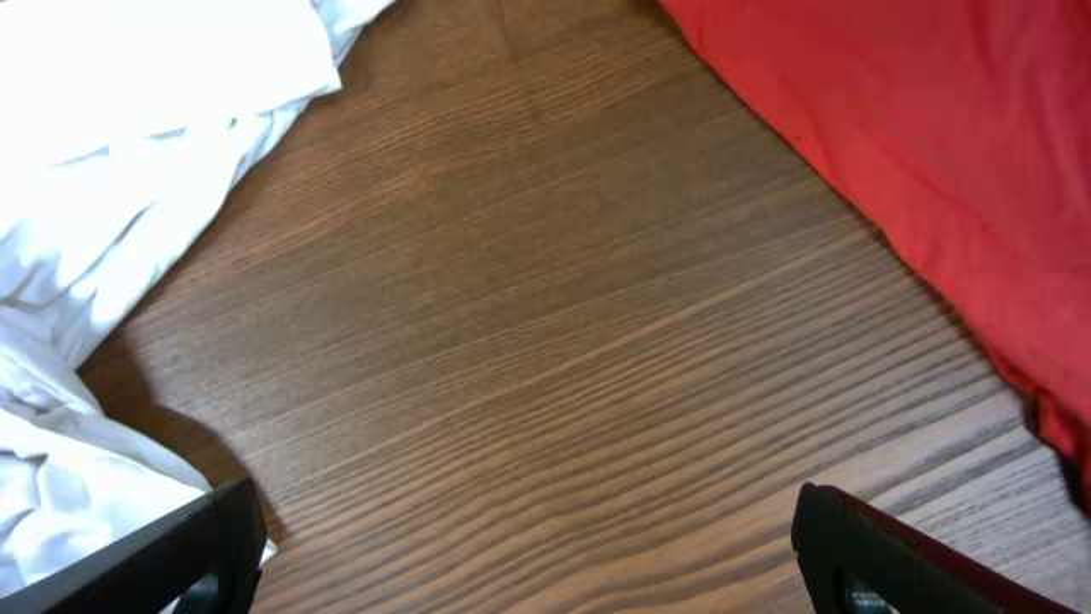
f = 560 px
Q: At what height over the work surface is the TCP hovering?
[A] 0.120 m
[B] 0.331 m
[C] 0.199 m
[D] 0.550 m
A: [C] 0.199 m
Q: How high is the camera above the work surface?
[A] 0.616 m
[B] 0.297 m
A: [B] 0.297 m
